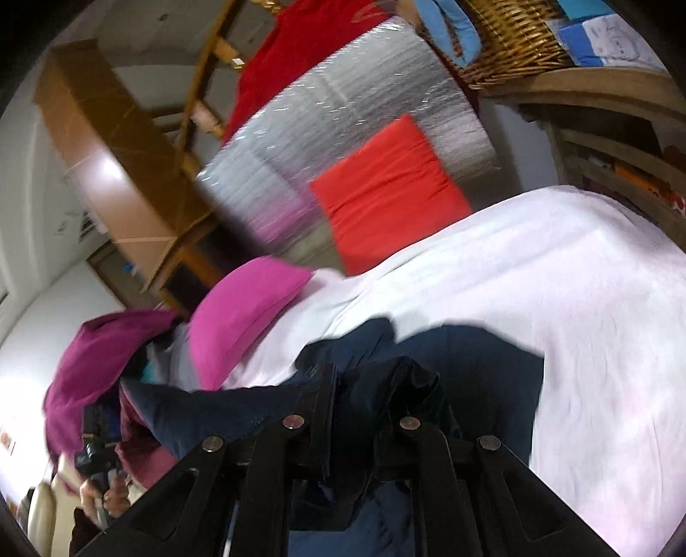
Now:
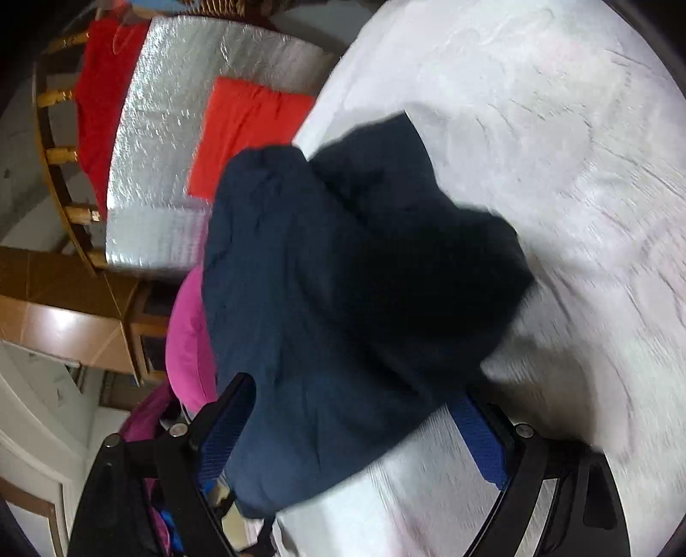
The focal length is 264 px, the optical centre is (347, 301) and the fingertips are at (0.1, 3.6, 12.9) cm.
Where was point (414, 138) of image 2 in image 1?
[532, 390]
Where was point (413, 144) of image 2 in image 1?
[524, 389]
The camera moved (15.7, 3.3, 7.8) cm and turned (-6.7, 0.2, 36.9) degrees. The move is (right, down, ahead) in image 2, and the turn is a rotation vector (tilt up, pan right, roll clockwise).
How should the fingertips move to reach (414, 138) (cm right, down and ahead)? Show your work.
Same point in image 1: (532, 390)
Lens distortion: too large to triangulate
Depth: about 14.8 cm
Right of the camera: about 4.5 cm
Down from the camera: about -11.0 cm
Offset = (right, down, depth) - fingertips = (4.5, -11.0, 14.8) - (0.1, 3.6, 12.9) = (4.4, -14.6, 1.9) cm
Would the fingertips close on that exact spot? no
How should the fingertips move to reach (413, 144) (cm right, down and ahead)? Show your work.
Same point in image 1: (524, 389)
Lens distortion: too large to triangulate
Depth: about 14.7 cm
Right of the camera: about 4.3 cm
Down from the camera: about -10.3 cm
Offset = (right, down, depth) - fingertips = (4.3, -10.3, 14.7) - (0.1, 3.6, 12.9) = (4.2, -13.9, 1.8) cm
Would the fingertips close on that exact spot? no
